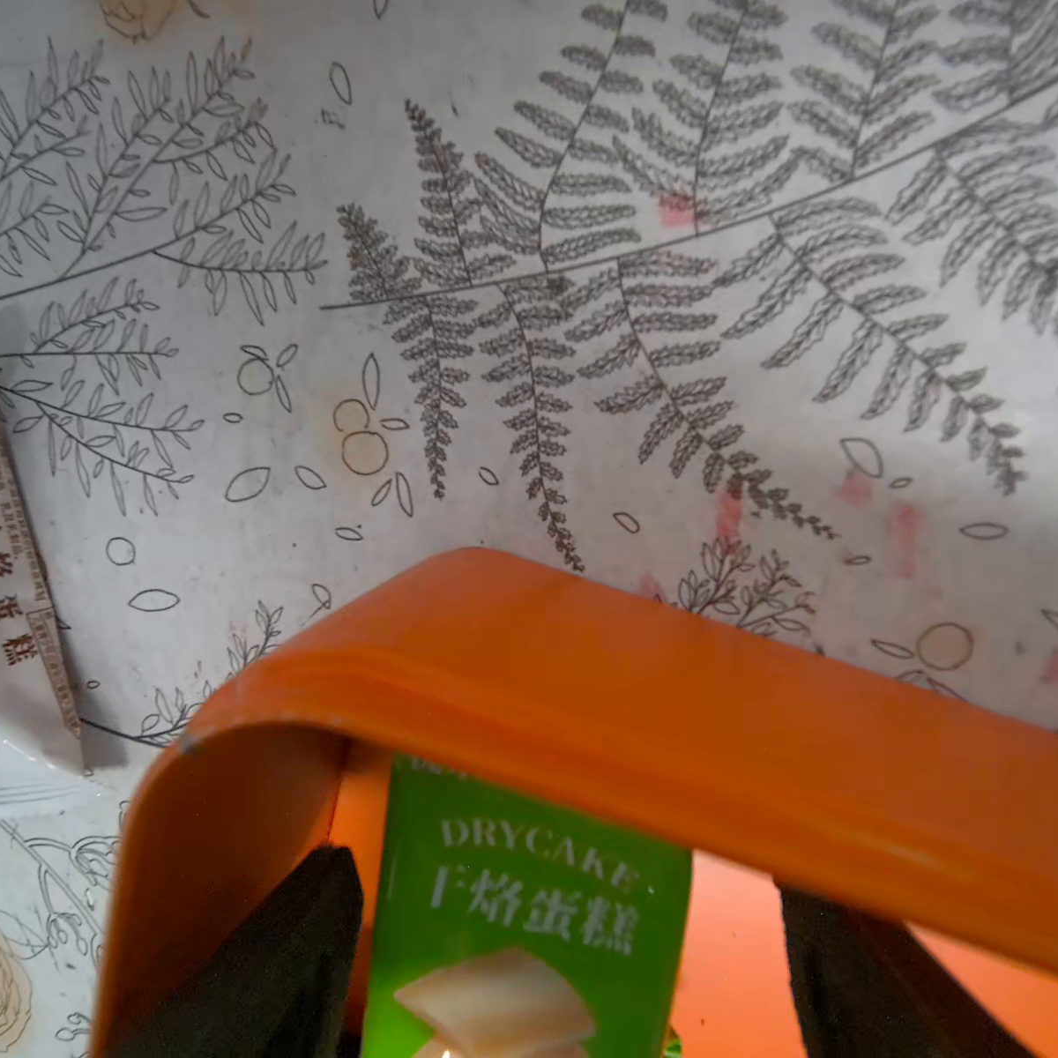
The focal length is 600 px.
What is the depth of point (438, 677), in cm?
5.7
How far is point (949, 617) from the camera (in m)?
0.100
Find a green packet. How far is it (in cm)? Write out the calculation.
Pixel: (531, 909)
Edges: (378, 906), (683, 939)
Size in pixels = √((683 − 378)² + (939 − 906)²) = 307 px
Actual size ≈ 4.2 cm
Depth = focal length × actual size / size in pixels = 600 × 4.2 / 307 = 8.2 cm
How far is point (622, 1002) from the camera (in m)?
0.080
